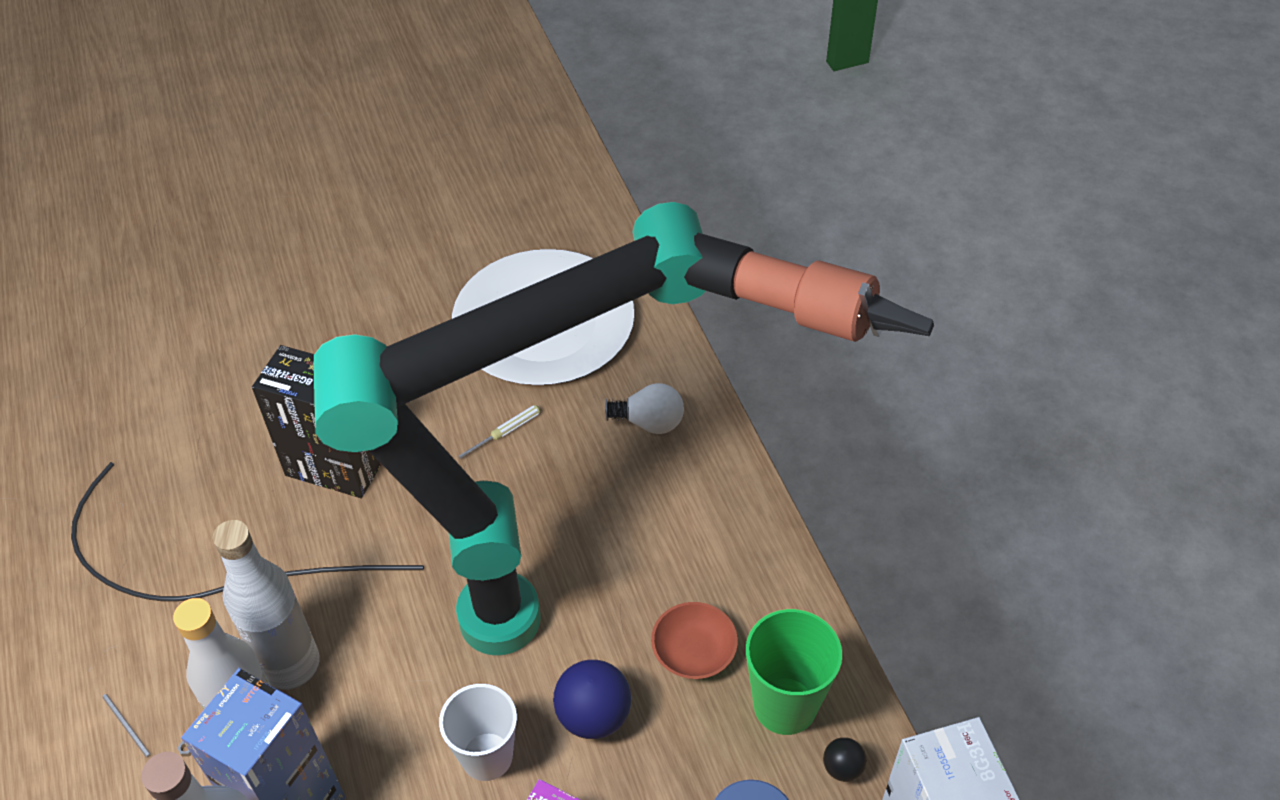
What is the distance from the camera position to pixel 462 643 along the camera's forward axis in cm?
133.8

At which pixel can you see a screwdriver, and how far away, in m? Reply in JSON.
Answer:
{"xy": [507, 427], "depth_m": 1.493}

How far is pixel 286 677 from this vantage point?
1.29 m

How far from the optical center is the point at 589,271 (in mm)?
1140

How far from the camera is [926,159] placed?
310.3 centimetres

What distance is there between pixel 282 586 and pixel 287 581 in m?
0.01

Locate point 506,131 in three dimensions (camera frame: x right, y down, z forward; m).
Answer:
(-0.182, -0.365, 1.824)

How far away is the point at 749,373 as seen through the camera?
2.71 meters

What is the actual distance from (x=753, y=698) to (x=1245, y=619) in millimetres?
1450

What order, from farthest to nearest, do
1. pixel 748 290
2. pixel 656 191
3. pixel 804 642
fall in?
1. pixel 656 191
2. pixel 804 642
3. pixel 748 290

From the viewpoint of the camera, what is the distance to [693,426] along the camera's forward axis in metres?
1.50

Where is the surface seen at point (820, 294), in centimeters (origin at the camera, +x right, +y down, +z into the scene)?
(15.0, -8.8, 111.8)

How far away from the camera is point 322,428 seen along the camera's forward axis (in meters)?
1.02

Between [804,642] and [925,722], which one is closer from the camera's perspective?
[804,642]

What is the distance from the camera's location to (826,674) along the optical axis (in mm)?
1245

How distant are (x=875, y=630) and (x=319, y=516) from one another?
3.973 feet

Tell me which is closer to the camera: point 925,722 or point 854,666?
point 854,666

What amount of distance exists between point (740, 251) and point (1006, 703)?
136.9 cm
